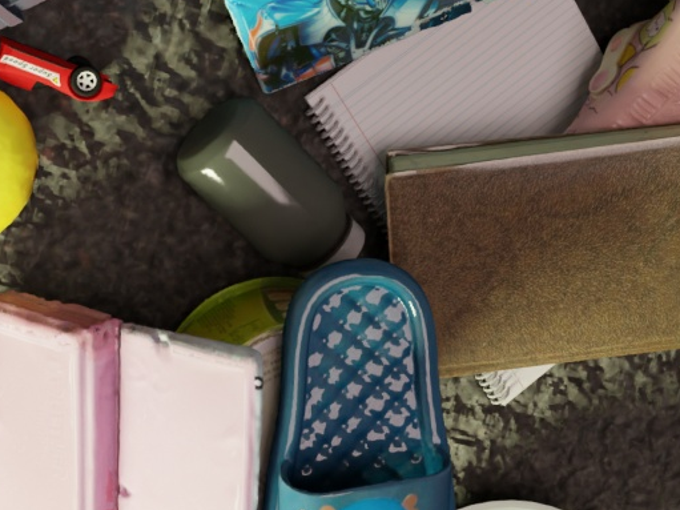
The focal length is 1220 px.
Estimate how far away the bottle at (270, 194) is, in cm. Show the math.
Opposite edges: (207, 112), (357, 257)
True size ≈ 11.6 cm
Size in the image = √((357 − 207)² + (257 − 112)²) = 209 px
Depth = focal length × true size / size in the image = 1220 × 11.6 / 209 = 67.7 cm
